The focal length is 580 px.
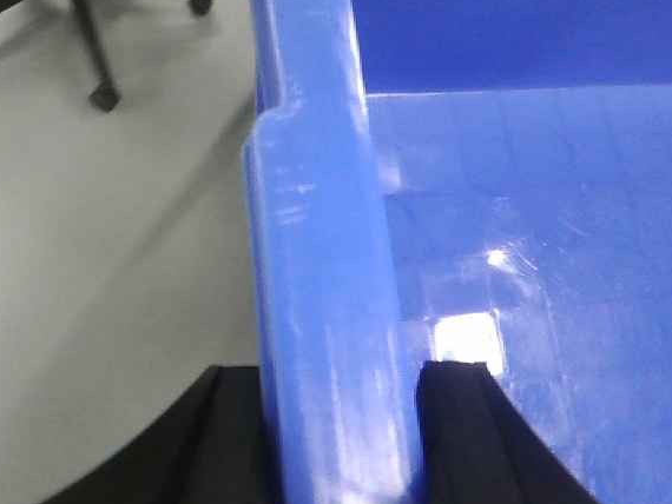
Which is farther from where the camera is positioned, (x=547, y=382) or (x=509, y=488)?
(x=547, y=382)

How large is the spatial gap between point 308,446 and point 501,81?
262mm

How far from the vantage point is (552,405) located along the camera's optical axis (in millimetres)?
272

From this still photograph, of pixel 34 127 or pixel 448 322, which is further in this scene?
pixel 34 127

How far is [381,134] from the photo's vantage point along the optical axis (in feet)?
0.97

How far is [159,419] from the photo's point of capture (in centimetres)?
9.1

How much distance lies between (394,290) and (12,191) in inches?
42.57

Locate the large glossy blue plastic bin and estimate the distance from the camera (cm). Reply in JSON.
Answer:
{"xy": [564, 267], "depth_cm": 29.3}

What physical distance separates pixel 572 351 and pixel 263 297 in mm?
220

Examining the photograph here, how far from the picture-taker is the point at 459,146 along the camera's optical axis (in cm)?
30.1

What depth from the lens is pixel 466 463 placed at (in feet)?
0.27

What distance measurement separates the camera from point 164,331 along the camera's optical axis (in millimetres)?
1012

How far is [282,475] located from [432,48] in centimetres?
22.8

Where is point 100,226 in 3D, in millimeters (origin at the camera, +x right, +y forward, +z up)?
(-410, 1018, 45)

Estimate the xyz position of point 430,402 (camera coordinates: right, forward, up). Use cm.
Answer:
(1.5, 9.5, -2.4)

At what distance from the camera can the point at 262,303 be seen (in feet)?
0.34

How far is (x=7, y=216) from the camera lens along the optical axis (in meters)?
1.01

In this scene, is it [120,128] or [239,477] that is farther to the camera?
[120,128]
